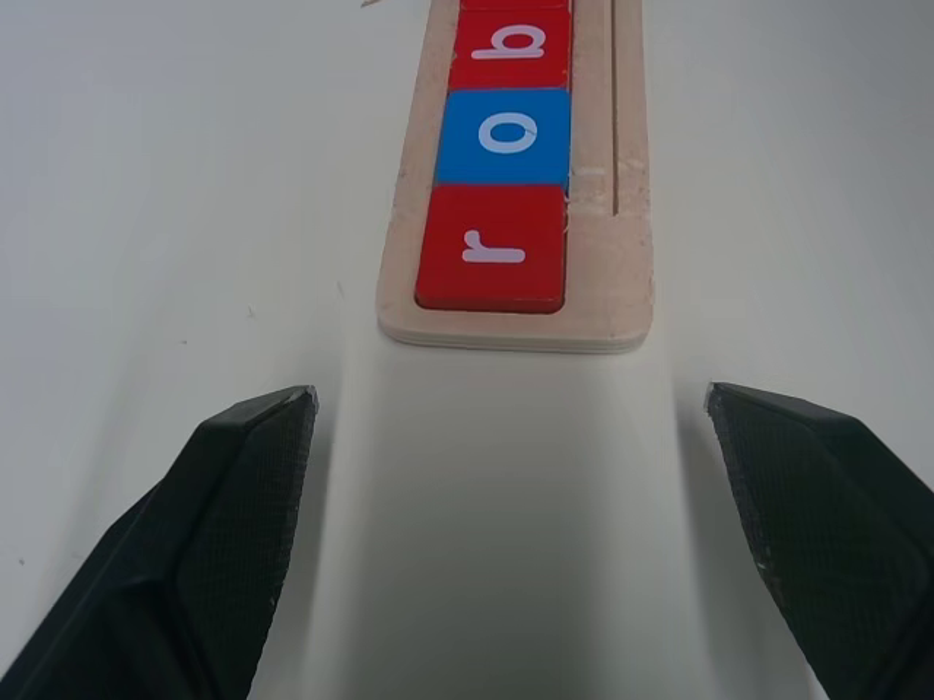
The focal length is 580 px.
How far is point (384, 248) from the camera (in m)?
0.136
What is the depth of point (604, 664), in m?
0.099
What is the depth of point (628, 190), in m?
0.134
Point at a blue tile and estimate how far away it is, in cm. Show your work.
Position in the image: (523, 124)
Edges: (442, 135), (570, 137)
Apparent size = sqrt((570 - 442)**2 + (137 - 135)**2) = 128 px
Real size ~ 3.1 cm
Distance from the camera = focal length * real size / apparent size = 580 * 3.1 / 128 = 14.0 cm
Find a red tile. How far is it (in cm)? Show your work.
Position in the image: (493, 239)
Edges: (422, 249), (564, 249)
Apparent size = 564 - 422 = 142 px
Real size ~ 3.1 cm
Distance from the camera = focal length * real size / apparent size = 580 * 3.1 / 142 = 12.7 cm
